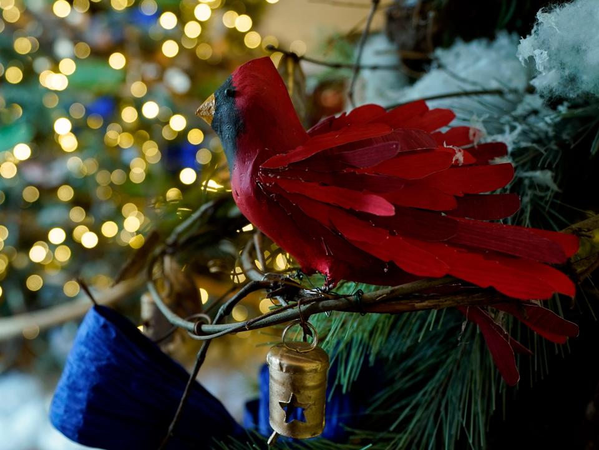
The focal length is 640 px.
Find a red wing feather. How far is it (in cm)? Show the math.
Position in the image: (327, 143)
Edge pixels: (261, 165), (386, 125)
Size in pixels = √((386 − 261)² + (165 − 125)²) = 131 px
True size ≈ 6.6 cm
Depth = focal length × true size / size in pixels = 640 × 6.6 / 131 = 32.2 cm
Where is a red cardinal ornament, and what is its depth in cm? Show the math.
Position in the image: (384, 198)
Edge pixels: (200, 107), (571, 292)
Size in pixels = √((571 − 200)² + (292 − 107)²) = 415 px
True size ≈ 20.8 cm
Depth = focal length × true size / size in pixels = 640 × 20.8 / 415 = 32.1 cm
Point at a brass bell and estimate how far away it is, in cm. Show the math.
Position in the image: (296, 387)
Edge pixels: (296, 438), (299, 320)
Size in pixels = √((299 − 296)² + (438 − 320)²) = 118 px
True size ≈ 6.0 cm
Depth = focal length × true size / size in pixels = 640 × 6.0 / 118 = 32.5 cm
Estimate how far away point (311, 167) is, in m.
0.33
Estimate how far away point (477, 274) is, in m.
0.28
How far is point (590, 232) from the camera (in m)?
0.31
